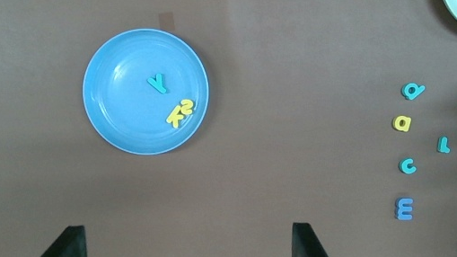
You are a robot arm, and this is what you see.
(1) I'm wondering whether the blue plate near <129, 108> is less wide than 20 inches. True or false?
Solution: True
(2) Along the viewing direction, how far away is the blue plate near <129, 108>? Round it.
Solution: 22 inches
